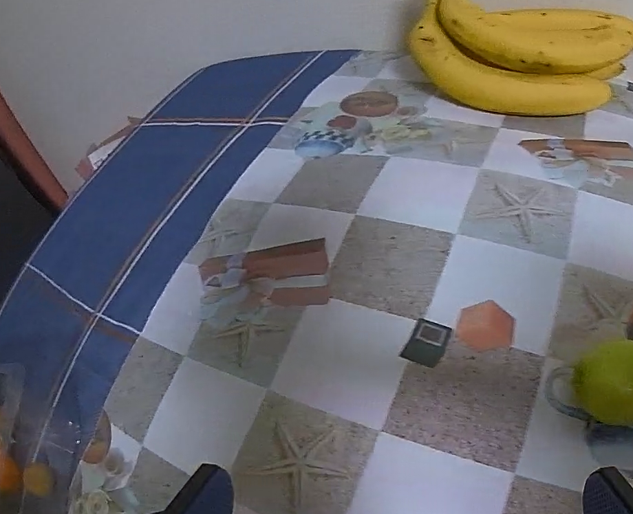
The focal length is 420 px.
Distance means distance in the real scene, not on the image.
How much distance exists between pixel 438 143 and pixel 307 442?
222 mm

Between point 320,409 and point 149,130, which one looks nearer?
point 320,409

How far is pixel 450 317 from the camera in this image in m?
0.21

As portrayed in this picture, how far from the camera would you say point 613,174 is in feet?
0.77

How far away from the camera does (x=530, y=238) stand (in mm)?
220

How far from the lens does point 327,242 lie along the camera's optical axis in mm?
263

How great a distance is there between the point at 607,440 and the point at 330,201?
0.22 meters

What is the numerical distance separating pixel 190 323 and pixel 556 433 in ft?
0.72

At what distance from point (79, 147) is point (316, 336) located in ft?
3.18

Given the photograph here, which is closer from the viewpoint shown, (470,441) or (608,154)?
(470,441)

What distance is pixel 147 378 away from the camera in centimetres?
24.6

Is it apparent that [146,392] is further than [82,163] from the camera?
No

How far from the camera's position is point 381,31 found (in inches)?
16.27

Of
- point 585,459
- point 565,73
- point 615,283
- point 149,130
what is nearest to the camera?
point 585,459

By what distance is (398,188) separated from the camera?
274 millimetres

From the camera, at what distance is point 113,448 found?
0.734 ft

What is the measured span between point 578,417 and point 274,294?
180 mm

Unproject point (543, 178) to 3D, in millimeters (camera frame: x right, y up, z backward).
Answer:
(144, 58, -246)

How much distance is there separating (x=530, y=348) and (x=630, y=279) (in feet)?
0.25

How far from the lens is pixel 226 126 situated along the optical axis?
1.335ft

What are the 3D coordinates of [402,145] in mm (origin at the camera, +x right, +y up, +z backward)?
(60, 84, -303)

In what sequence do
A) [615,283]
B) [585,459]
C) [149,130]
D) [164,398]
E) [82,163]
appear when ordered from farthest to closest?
[82,163]
[149,130]
[164,398]
[615,283]
[585,459]

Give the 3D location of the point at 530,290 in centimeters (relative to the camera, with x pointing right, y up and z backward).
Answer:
(11.2, -1.5, -20.1)
